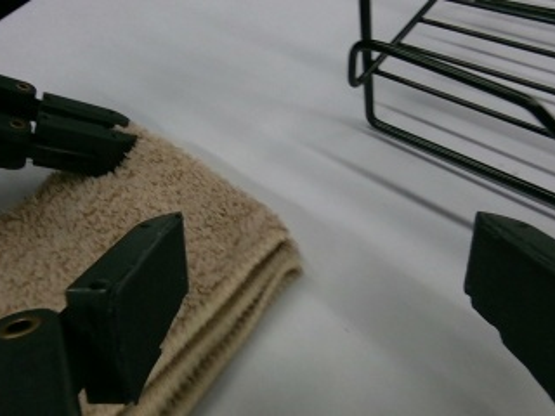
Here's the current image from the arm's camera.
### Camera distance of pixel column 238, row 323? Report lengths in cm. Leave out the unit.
13.2

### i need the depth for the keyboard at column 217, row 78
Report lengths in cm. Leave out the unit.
Keyboard not found

